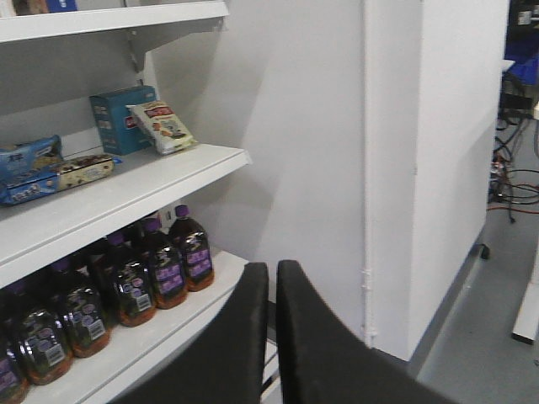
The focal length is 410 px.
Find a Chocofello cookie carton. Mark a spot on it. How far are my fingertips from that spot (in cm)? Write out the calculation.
Where the fingertips would meet: at (270, 293), depth ≈ 12.0 cm
Chocofello cookie carton: at (122, 138), depth ≈ 101.8 cm
Forward = object depth − fingertip depth = 101.8 − 12.0 = 89.8 cm
Right of the fingertips ≈ -36.0 cm
Down from the fingertips ≈ -15.7 cm
Distance = √(forward² + right² + down²) = √(89.8² + (-36.0)² + (-15.7)²) = 98.0 cm
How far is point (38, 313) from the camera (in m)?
0.728
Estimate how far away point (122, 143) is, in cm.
102.0
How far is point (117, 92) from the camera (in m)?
1.035
